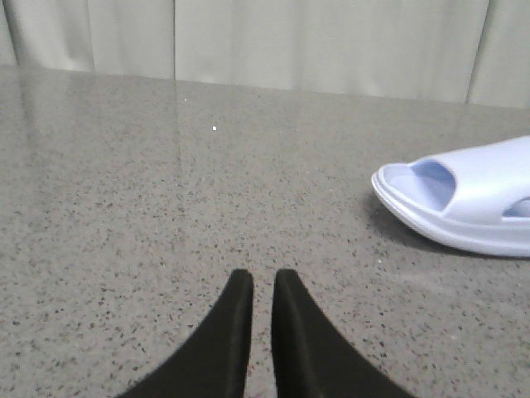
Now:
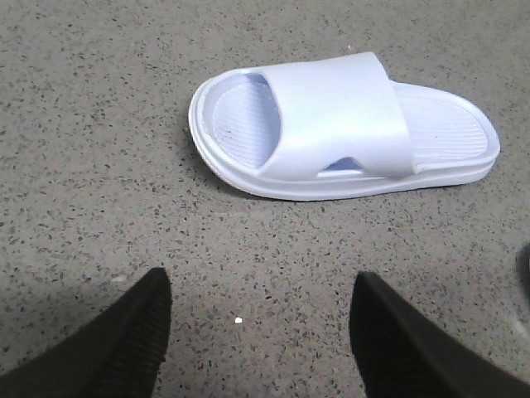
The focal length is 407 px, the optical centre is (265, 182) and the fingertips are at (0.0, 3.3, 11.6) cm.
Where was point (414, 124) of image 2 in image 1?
out of view
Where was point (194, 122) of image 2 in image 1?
[377, 184]
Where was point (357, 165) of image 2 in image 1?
out of view
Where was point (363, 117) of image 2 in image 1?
out of view
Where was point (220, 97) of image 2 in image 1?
[394, 177]
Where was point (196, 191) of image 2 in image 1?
[385, 244]
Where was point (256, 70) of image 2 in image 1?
[422, 161]
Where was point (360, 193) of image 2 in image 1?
out of view
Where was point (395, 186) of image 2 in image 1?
out of view
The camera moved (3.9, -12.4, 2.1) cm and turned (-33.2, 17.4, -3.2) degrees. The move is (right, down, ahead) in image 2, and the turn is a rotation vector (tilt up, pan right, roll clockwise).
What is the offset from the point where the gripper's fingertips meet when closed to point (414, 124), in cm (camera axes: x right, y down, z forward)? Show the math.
In image 1: out of view, so can't triangulate
Depth by eye ~ 29.8 cm
Right of the camera = (x - centre x) * depth / focal length = (414 - 265) * 29.8 / 407 = 10.9 cm
Down from the camera = (y - centre y) * depth / focal length = (124 - 182) * 29.8 / 407 = -4.2 cm
From the fingertips = (right, down, depth) - fingertips = (10.9, -4.2, 29.8) - (0.0, 3.3, 11.6) = (10.9, -7.5, 18.2) cm
Between the fingers? no
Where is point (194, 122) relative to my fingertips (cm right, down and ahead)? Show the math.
In image 1: (377, 184)
Lens distortion: small
Corrected for the turn = (377, 184) rotated by (33.2, -17.4, 3.2) degrees = (263, -74)
Parallax in y = -74 - 122 = -196 px
Pixels from centre = -74 - 182 = -256 px
Depth = (focal length * move down - pixels from centre * move ahead) / parallax = (407 * (-12.4) - (-256) * 2.1) / (-196) = (-5046.8 - (-537.6)) / (-196) = -4509.2 / (-196) = 23.0 cm
Right of the camera = (x - centre x) * depth / focal length = (194 - 265) * 23.0 / 407 = -4.0 cm
Down from the camera = (y - centre y) * depth / focal length = (122 - 182) * 23.0 / 407 = -3.4 cm
From the fingertips = (right, down, depth) - fingertips = (-4.0, -3.4, 23.0) - (0.0, 3.3, 11.6) = (-4.0, -6.7, 11.4) cm
Between the fingers? no
